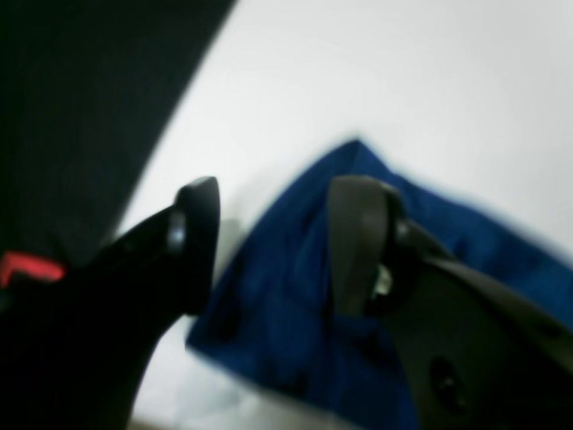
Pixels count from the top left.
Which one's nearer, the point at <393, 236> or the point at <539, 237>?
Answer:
point at <393, 236>
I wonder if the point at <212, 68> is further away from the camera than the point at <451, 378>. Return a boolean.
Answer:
True
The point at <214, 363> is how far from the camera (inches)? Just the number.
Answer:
6.8
